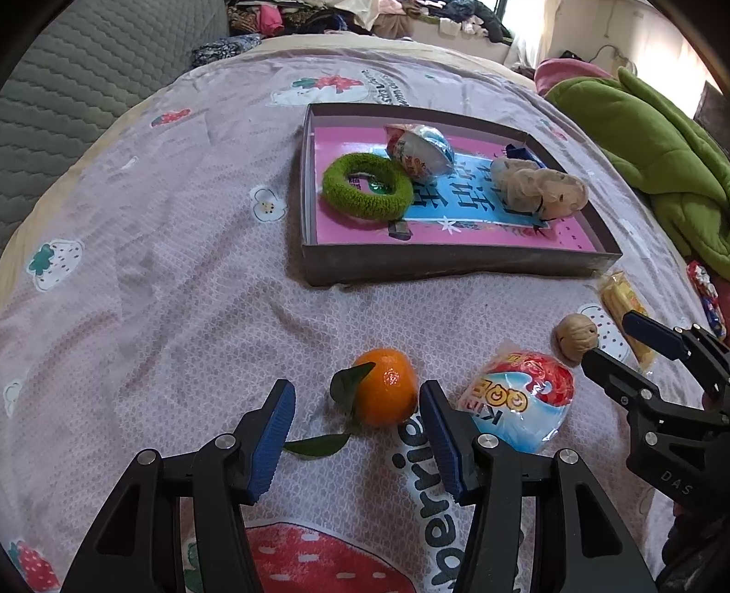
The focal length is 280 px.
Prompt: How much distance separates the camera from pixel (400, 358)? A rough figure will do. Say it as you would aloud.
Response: Thirteen centimetres

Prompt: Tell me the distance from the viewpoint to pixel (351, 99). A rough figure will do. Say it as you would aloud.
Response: Thirty-four centimetres

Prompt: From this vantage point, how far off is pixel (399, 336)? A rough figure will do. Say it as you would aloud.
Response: Sixteen centimetres

